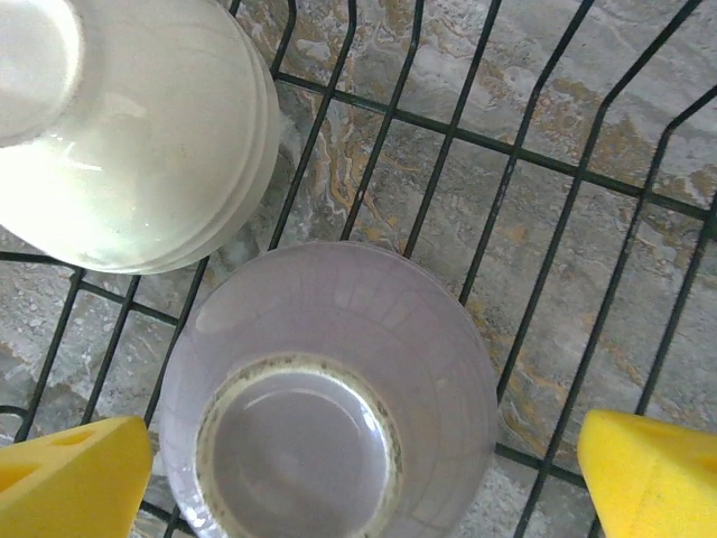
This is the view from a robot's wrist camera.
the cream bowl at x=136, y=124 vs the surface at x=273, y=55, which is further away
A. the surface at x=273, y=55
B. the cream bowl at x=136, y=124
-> A.
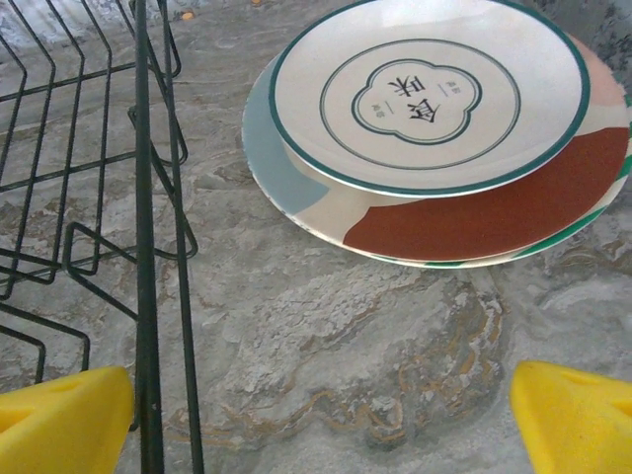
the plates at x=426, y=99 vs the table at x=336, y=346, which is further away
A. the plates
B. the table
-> A.
